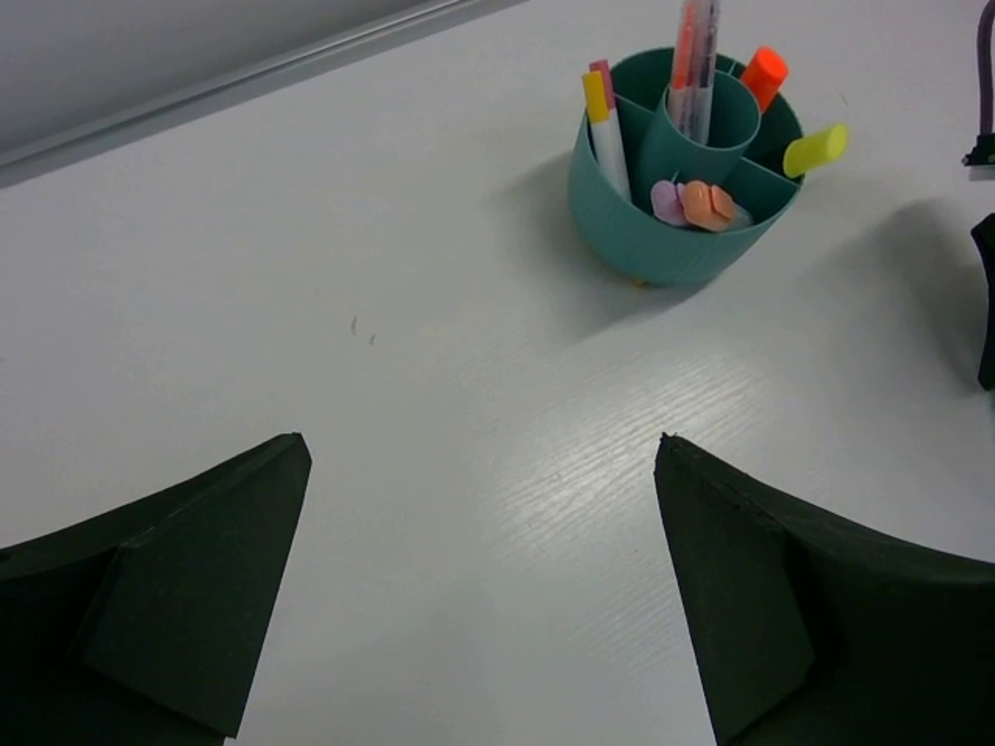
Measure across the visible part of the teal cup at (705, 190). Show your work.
Real span ≈ 12.2 cm
Edge pixels: (619, 120), (760, 235)
Span in pixels = √((760 − 619)² + (235 − 120)²) = 182 px
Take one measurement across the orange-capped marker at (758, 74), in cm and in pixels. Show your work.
Real span ≈ 2.4 cm
Edge pixels: (746, 67), (779, 88)
Span in pixels = √((779 − 746)² + (88 − 67)²) = 39 px
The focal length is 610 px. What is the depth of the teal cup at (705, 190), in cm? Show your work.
Depth = focal length × real span ÷ span in pixels = 610 × 12.2 ÷ 182 = 40.9 cm
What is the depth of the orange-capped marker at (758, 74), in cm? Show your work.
Depth = focal length × real span ÷ span in pixels = 610 × 2.4 ÷ 39 = 37.5 cm
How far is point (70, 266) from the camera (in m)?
0.427
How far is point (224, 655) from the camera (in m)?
0.107
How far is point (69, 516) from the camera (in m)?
0.375
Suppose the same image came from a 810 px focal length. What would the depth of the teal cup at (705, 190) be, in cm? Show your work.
Depth = focal length × real span ÷ span in pixels = 810 × 12.2 ÷ 182 = 54.3 cm
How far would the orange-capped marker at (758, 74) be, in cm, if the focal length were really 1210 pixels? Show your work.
Depth = focal length × real span ÷ span in pixels = 1210 × 2.4 ÷ 39 = 74.5 cm
